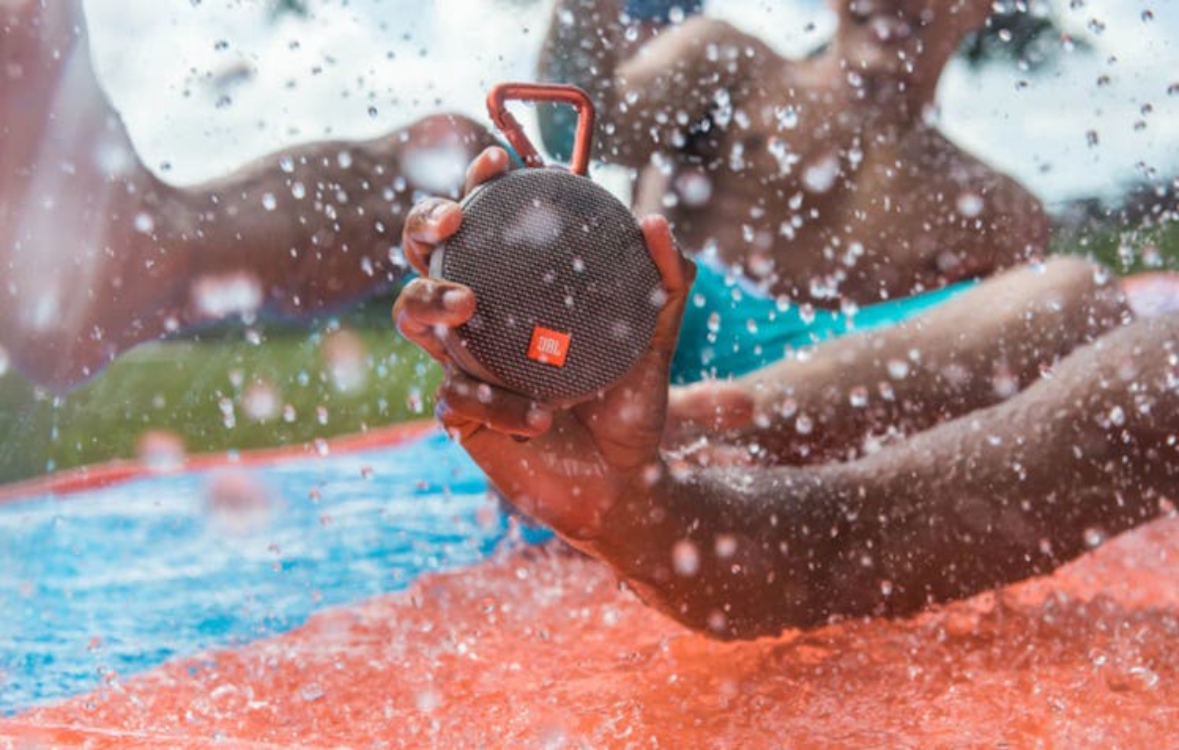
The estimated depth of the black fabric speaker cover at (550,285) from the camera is 68 cm.
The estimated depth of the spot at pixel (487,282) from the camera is 67 cm.
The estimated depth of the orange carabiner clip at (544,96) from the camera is 72 cm.
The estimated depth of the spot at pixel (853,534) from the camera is 85 cm.
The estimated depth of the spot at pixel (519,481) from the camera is 72 cm.
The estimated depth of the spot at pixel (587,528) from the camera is 75 cm.
